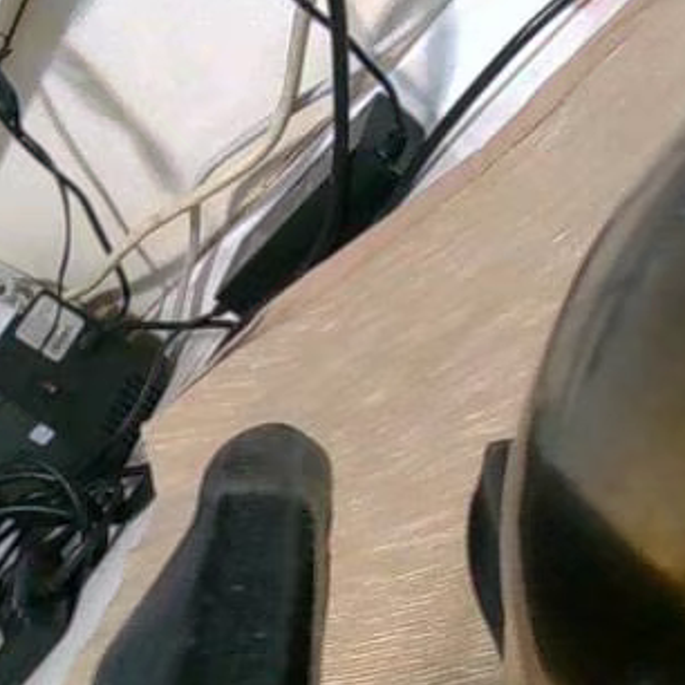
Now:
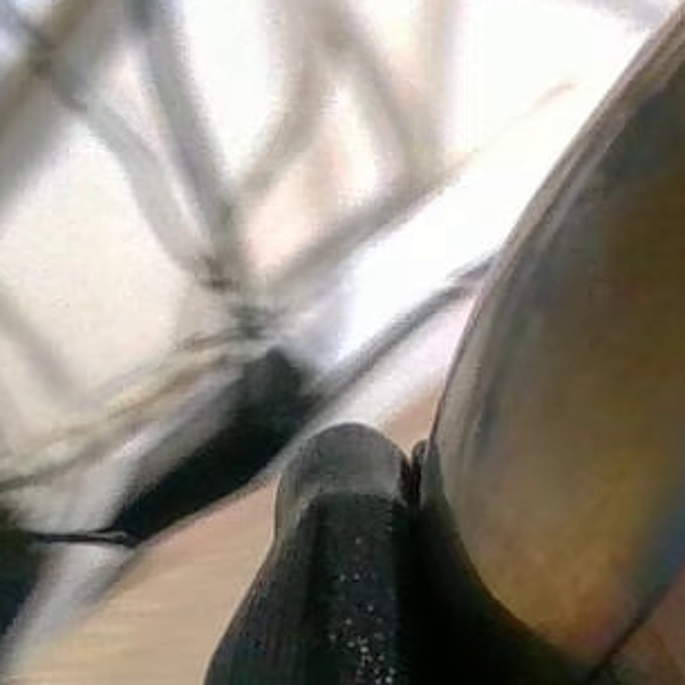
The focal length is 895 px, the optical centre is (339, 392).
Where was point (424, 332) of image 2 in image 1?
[542, 42]
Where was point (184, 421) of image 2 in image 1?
[289, 187]
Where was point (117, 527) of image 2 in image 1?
[229, 300]
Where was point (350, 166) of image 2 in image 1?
out of view
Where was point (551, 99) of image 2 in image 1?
out of view
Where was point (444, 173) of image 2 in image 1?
out of view
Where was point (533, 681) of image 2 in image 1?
on the gripper
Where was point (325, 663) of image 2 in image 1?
on the gripper
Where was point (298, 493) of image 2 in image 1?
on the gripper
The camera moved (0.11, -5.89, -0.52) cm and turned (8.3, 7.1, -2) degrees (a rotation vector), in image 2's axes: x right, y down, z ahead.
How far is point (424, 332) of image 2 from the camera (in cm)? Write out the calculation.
Same point in image 1: (542, 42)
Lens distortion: small
Corrected for the turn = (542, 42) rotated by (-8.3, -7.1, 2) degrees = (431, 195)
Parallax in y = 195 − 332 = -137 px
Pixels from centre = 195 − 392 = -197 px
Depth = (focal length × move down − pixels from centre × move ahead) ÷ parallax = (895 × (-5.89) − (-197) × (-0.52)) ÷ (-137) = (-5271.55 − 102.44) ÷ (-137) = -5373.99 ÷ (-137) = 39.2 cm
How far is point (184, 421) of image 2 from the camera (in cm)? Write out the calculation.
Same point in image 1: (289, 187)
Lens distortion: small
Corrected for the turn = (289, 187) rotated by (-8.3, -7.1, 2) degrees = (184, 315)
Parallax in y = 315 − 421 = -106 px
Pixels from centre = 315 − 392 = -77 px
Depth = (focal length × move down − pixels from centre × move ahead) ÷ parallax = (895 × (-5.89) − (-77) × (-0.52)) ÷ (-106) = (-5271.55 − 40.04) ÷ (-106) = -5311.59 ÷ (-106) = 50.1 cm
